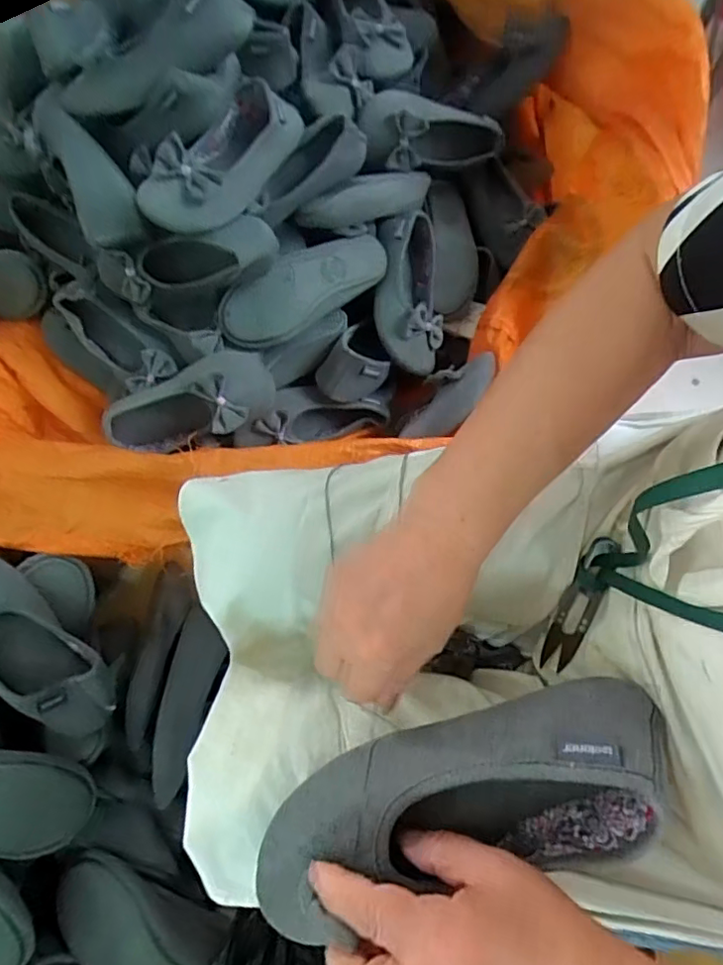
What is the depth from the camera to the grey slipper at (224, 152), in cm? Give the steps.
Opposite edges: (154, 225), (281, 98)
True size across the line of sight ≈ 21.7 cm
Size in the image = sqrt((281 - 154)^2 + (225 - 98)^2) = 180 px
Focal length ≈ 570 px
Distance from the camera = focal length * true size / size in the image = 570 * 21.7 / 180 = 68.7 cm
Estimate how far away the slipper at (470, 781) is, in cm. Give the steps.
Opposite edges: (257, 877), (663, 745)
True size across the line of sight ≈ 24.1 cm
Size in the image = sqrt((663 - 257)^2 + (877 - 745)^2) = 427 px
Distance from the camera = focal length * true size / size in the image = 570 * 24.1 / 427 = 32.2 cm
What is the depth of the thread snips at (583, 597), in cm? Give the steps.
Opposite edges: (608, 538), (541, 669)
True size across the line of sight ≈ 10.3 cm
Size in the image = sqrt((608 - 541)^2 + (669 - 538)^2) = 147 px
Distance from the camera = focal length * true size / size in the image = 570 * 10.3 / 147 = 39.9 cm
